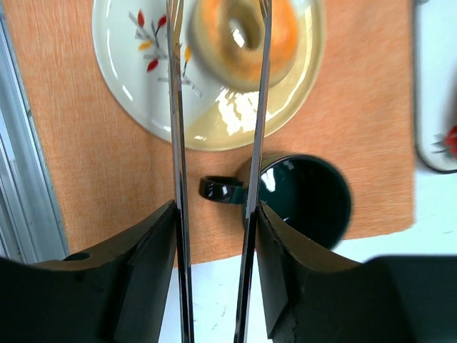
[request] Moving the cream plate at (129,31) toward the black mug at (303,189): is that a move to the left or to the right in this view?
[reply] Right
[request] On the screen, to get to the cream plate at (129,31), which vertical direction does the black mug at (303,189) need to take?
[reply] Up
